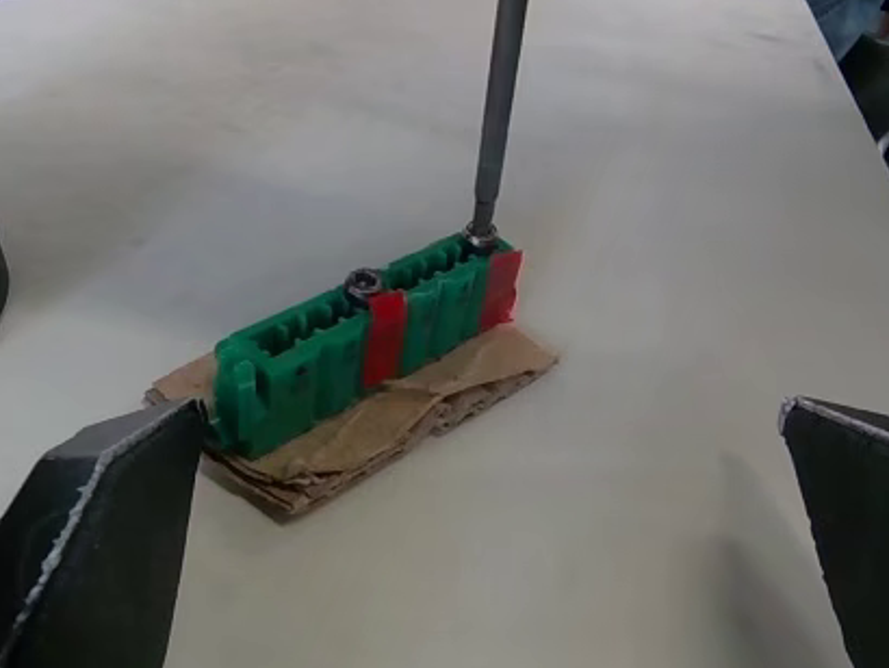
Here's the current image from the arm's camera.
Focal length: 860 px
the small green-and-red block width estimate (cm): 1.3
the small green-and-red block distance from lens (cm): 10.1
